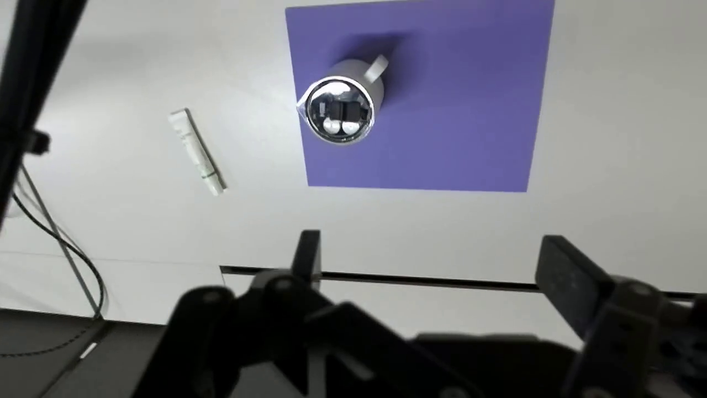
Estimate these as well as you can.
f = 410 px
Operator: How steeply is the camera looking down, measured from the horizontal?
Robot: 59 deg
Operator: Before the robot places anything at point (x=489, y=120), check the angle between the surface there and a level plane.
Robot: 2 deg
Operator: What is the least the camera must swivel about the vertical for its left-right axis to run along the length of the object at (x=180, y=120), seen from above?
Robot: 68 deg
